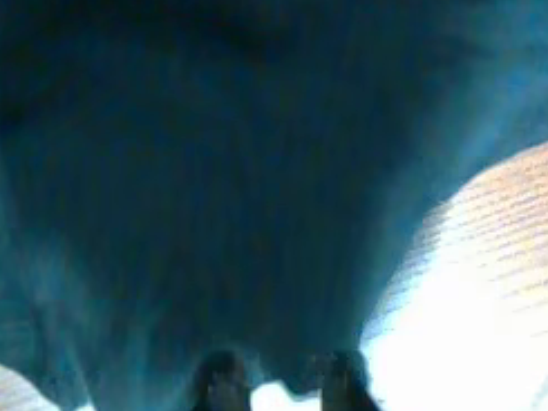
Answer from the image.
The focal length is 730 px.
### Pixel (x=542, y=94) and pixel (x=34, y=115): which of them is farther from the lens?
pixel (x=542, y=94)

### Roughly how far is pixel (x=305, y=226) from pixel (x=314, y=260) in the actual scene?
1.3 centimetres

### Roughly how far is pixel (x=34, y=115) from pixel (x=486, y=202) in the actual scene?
16.1 centimetres

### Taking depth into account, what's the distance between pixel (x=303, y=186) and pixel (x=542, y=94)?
9.3 centimetres

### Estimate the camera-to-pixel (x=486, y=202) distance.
26.9 centimetres

